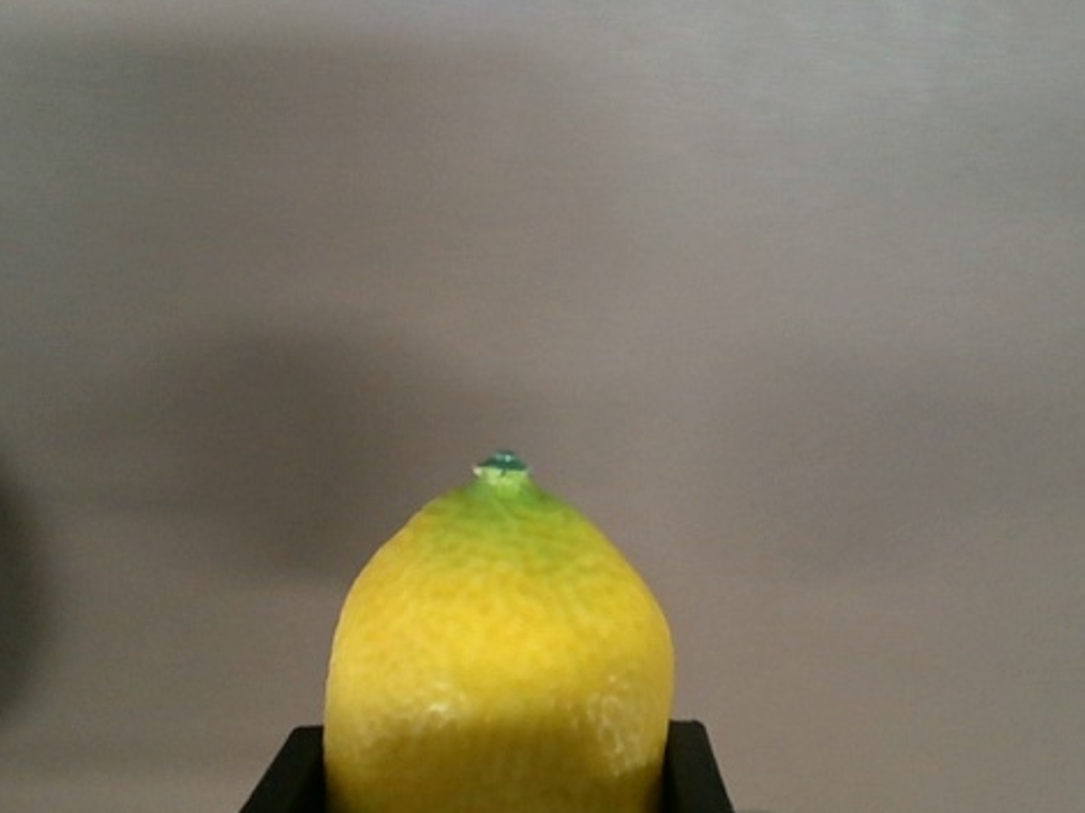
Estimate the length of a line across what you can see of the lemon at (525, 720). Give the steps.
Real size ≈ 5.6 cm
Endpoints: (327, 705), (663, 732)
Size in pixels = √((663 − 327)² + (732 − 705)²) = 337 px
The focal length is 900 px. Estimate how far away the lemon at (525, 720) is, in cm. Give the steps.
Depth = focal length × real size / size in pixels = 900 × 5.6 / 337 = 15.0 cm
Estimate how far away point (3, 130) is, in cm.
25.2
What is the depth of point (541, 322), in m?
0.28
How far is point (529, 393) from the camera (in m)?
0.29
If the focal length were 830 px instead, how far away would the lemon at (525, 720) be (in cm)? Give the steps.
Depth = focal length × real size / size in pixels = 830 × 5.6 / 337 = 13.8 cm
